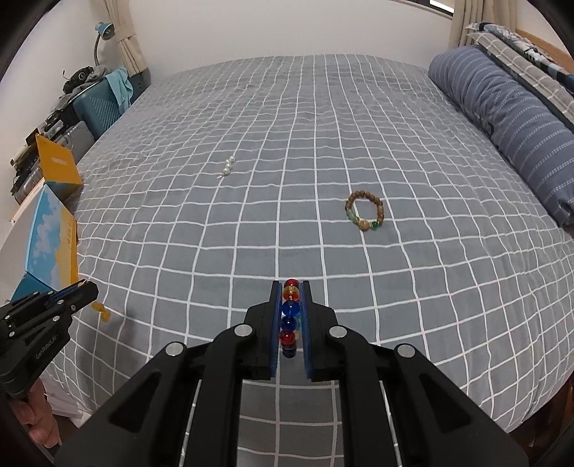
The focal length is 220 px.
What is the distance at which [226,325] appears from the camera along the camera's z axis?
0.666ft

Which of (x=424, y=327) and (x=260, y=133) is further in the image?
(x=260, y=133)

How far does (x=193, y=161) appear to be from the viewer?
382 mm

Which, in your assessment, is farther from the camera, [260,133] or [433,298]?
[260,133]

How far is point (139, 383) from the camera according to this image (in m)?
0.045

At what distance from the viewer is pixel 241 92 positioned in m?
0.640

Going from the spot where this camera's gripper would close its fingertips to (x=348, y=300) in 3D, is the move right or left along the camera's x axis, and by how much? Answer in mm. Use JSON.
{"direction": "right", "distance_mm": 54}

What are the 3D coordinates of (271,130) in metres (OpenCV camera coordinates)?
(-0.045, -0.224, 0.441)

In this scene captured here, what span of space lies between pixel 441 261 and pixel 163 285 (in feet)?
1.111

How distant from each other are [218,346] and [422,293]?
21.8 cm

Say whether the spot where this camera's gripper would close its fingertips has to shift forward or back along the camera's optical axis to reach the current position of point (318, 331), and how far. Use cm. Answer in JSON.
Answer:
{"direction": "back", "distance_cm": 4.7}

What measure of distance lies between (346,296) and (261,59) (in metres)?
1.086

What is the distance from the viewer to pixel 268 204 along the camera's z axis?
0.957ft

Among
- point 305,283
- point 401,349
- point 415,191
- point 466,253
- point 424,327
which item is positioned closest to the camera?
point 401,349

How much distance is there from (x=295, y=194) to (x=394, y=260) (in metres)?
0.156

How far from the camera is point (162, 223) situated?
11.25 inches

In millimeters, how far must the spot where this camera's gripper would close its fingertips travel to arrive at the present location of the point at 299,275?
100

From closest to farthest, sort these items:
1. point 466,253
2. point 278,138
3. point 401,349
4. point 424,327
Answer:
point 401,349 < point 424,327 < point 466,253 < point 278,138

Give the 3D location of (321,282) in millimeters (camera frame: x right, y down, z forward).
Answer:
(30, 50, 222)

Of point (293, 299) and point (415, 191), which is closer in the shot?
point (293, 299)

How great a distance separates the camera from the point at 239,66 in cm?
77.3

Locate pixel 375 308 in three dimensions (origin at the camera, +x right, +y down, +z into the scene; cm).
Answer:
(8.2, 7.4, 20.2)

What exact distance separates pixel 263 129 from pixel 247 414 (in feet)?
1.625

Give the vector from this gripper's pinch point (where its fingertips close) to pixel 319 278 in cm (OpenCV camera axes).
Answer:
(2.7, 0.9, 9.6)

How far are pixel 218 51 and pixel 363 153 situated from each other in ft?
3.334

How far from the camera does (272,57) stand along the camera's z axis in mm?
807

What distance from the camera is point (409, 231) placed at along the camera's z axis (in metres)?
0.252
